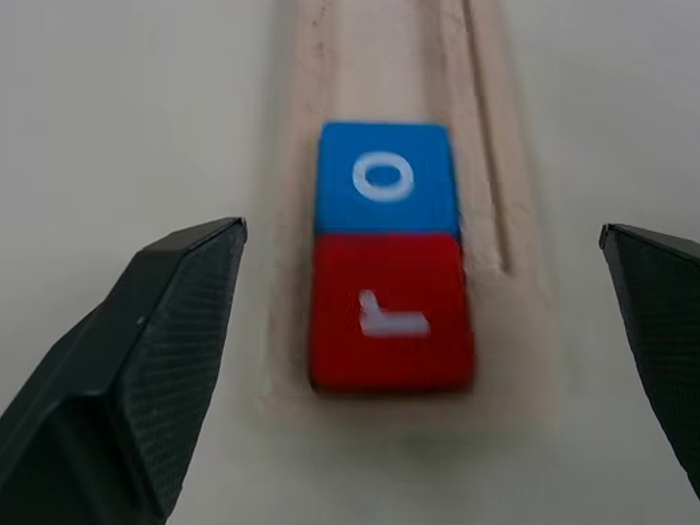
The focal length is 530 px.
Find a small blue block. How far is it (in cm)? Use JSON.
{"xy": [383, 173], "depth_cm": 11.9}
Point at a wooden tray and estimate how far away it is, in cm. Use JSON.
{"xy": [398, 30], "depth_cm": 16.2}
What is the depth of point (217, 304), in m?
0.09
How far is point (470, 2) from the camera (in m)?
0.16
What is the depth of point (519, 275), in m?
0.12
